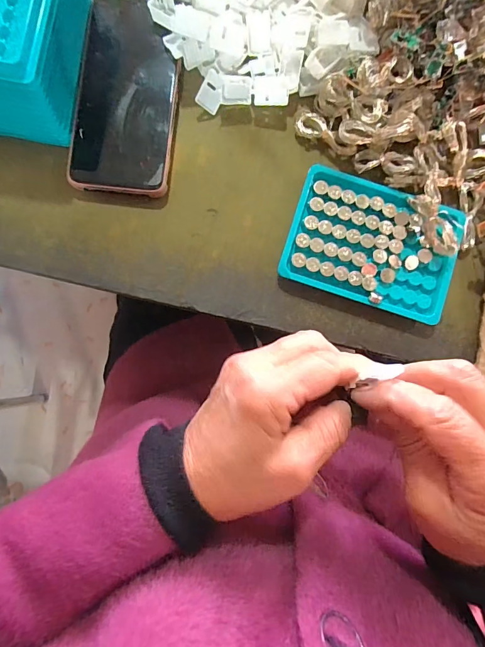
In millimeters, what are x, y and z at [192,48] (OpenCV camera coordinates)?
(-39, -216, 294)

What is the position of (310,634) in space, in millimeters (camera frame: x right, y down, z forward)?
(34, 154, 186)

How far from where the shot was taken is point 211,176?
311mm

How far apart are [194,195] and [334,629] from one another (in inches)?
11.81

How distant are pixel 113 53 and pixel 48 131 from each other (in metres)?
0.099

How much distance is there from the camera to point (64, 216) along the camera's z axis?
0.997 ft

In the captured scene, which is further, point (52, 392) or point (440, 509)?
point (52, 392)

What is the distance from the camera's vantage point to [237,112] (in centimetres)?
31.4

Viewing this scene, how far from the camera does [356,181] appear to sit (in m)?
0.297

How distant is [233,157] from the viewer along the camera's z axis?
31.4cm

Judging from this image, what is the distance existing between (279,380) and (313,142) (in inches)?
8.71

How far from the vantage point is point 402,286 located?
29.6cm

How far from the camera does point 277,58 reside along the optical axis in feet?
0.977

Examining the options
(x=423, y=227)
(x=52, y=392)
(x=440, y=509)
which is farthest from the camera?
(x=52, y=392)

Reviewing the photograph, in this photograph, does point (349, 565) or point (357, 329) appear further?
point (357, 329)

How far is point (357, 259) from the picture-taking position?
0.292 m

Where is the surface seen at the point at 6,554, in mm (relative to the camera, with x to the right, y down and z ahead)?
(-129, 127, 206)

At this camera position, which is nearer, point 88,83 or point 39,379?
point 88,83

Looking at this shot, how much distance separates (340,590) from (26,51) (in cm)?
38.0

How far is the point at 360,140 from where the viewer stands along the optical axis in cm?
29.6

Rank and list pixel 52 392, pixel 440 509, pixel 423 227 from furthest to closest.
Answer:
1. pixel 52 392
2. pixel 423 227
3. pixel 440 509

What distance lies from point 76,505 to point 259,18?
1.188 feet

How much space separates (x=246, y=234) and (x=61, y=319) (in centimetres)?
82.2
